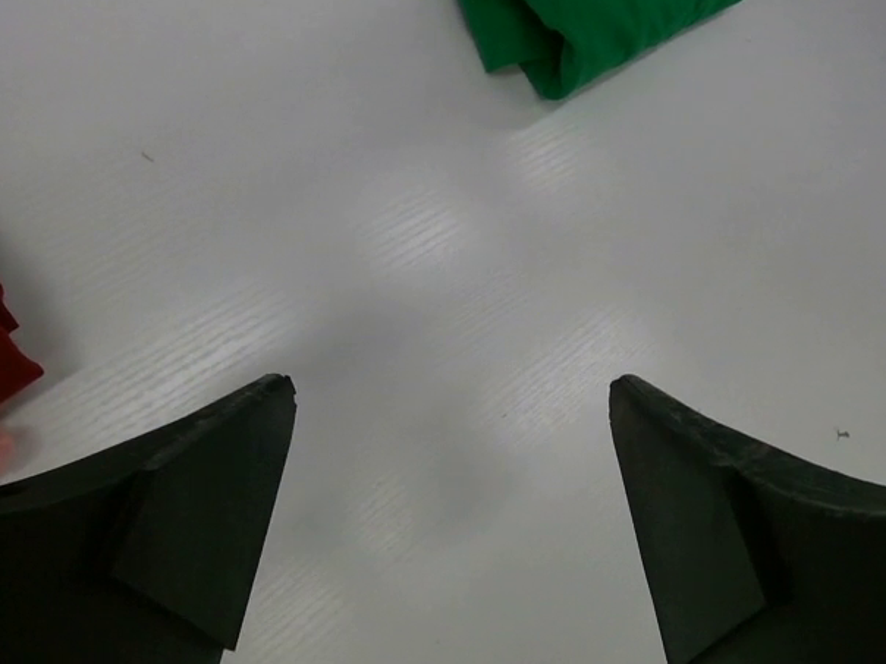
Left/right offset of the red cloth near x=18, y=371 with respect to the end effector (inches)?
6.9 inches to the left.
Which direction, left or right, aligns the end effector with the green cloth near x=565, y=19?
Right.
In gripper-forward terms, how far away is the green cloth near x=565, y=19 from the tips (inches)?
9.1 inches.
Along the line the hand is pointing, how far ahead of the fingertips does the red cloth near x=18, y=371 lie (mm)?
45 millimeters.
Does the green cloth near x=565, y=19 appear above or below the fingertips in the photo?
Above.
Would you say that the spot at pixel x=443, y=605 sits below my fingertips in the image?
Yes.
